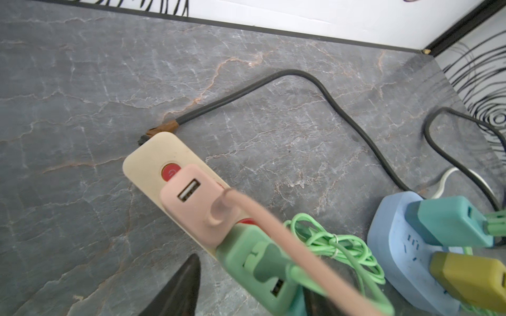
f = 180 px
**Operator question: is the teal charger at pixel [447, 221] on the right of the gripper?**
Yes.

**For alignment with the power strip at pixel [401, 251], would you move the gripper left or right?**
Right.

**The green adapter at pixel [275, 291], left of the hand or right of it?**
Right.

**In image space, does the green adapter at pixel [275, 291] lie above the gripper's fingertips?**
No.

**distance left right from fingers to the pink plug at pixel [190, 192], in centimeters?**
Left by 3.1 cm.

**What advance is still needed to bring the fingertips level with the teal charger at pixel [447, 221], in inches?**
2.3 in.

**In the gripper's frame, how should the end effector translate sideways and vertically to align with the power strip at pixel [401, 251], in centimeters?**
Right by 15.3 cm; down by 7.1 cm.

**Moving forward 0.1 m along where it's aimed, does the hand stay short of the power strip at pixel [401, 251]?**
No.

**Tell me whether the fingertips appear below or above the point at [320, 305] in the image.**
Above.

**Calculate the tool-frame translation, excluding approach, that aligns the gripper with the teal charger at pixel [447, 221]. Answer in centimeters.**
Right by 18.1 cm; down by 3.3 cm.

